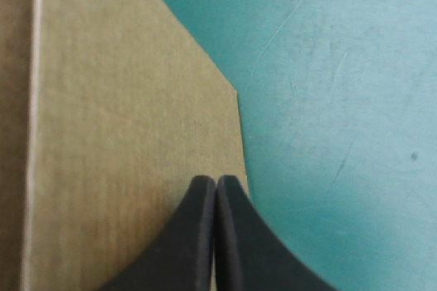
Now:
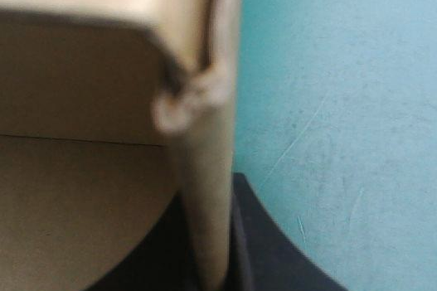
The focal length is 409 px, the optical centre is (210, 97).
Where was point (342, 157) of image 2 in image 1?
[331, 26]
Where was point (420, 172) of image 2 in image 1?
[399, 35]
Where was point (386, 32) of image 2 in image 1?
out of view
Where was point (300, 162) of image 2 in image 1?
[295, 32]
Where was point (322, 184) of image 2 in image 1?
[313, 50]
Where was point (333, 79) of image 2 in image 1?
out of view
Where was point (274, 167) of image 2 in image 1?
[272, 38]
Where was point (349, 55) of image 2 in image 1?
out of view
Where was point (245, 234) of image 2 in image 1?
on the gripper
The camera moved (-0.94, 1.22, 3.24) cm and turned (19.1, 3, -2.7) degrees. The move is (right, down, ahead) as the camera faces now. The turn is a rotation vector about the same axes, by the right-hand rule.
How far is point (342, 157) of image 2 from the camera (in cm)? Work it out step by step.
Match in image 1: (331, 26)
Lens distortion: small
With the camera's turn undone = (331, 26) rotated by (-19.1, -3, 2.7) degrees = (308, 169)
Disparity in x = 308 - 342 = -34 px
Pixels from centre = 308 - 210 = 98 px
Depth = (focal length * move right - pixels from centre * move ahead) / disparity = (409 * (-0.94) - 98 * 3.24) / (-34) = (-384.46 - 317.52) / (-34) = -701.98 / (-34) = 20.6 cm
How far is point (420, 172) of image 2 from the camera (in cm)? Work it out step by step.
Match in image 1: (399, 35)
Lens distortion: small
With the camera's turn undone = (399, 35) rotated by (-19.1, -3, 2.7) degrees = (374, 181)
Disparity in x = 374 - 420 = -46 px
Pixels from centre = 374 - 210 = 164 px
Depth = (focal length * move right - pixels from centre * move ahead) / disparity = (409 * (-0.94) - 164 * 3.24) / (-46) = (-384.46 - 531.36) / (-46) = -915.82 / (-46) = 19.9 cm
